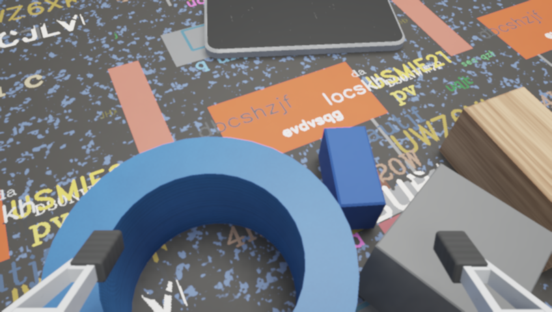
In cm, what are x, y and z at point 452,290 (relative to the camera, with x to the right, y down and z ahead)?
(6.3, 4.8, 14.7)

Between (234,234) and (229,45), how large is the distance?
13.7 centimetres

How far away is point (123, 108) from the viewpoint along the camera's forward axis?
0.259m

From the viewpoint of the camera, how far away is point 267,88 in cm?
27.3

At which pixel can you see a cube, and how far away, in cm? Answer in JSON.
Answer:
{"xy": [414, 262], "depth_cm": 15.2}

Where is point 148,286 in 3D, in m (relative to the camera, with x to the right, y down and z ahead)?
(-0.060, 0.062, 0.195)

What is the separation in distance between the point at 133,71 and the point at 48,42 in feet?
0.232

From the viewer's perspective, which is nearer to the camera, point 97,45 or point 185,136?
point 185,136

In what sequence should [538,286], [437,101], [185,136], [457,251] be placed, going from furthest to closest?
[437,101] > [185,136] > [538,286] > [457,251]

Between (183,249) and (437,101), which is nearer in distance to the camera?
(183,249)

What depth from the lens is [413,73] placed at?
286 mm

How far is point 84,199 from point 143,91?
0.384ft

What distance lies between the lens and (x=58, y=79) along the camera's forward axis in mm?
271

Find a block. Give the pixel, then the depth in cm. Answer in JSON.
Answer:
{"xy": [351, 175], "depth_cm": 20.2}

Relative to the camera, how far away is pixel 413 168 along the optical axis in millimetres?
240

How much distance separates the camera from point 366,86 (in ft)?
0.910

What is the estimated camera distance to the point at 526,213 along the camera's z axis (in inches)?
7.90

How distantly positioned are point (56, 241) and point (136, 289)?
5.2cm

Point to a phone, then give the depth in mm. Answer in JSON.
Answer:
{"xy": [299, 27], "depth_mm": 298}

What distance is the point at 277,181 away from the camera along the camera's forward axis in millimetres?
175
